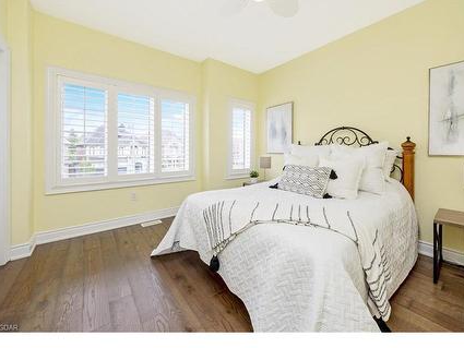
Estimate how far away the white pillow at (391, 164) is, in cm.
218.4
